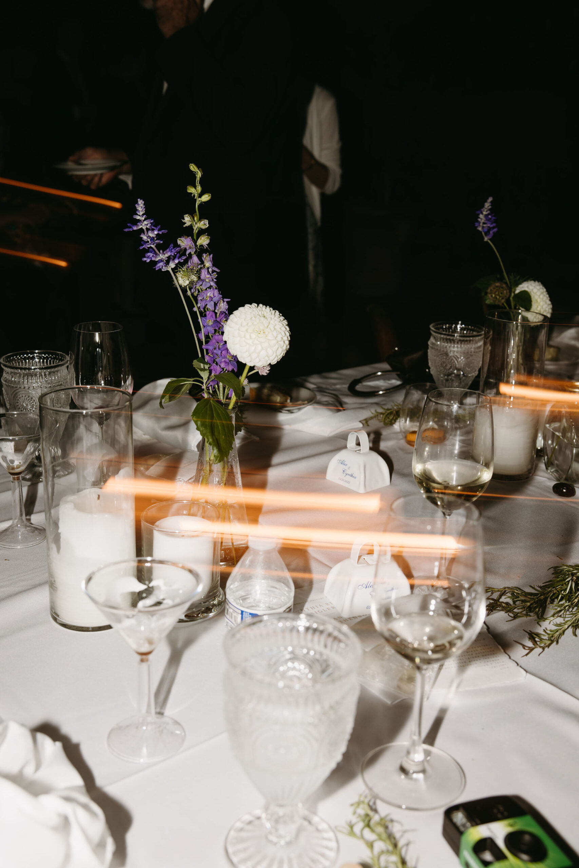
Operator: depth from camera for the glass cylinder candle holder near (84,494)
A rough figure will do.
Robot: 922 mm.
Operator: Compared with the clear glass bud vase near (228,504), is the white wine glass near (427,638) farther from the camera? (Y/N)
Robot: N.
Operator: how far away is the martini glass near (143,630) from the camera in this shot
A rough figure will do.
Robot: 753 mm.
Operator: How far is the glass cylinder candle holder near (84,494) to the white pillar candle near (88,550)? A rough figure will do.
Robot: 50 mm.
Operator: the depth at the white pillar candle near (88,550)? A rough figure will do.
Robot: 903 mm.
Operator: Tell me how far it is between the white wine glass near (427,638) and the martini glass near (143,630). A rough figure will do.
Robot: 199 mm.
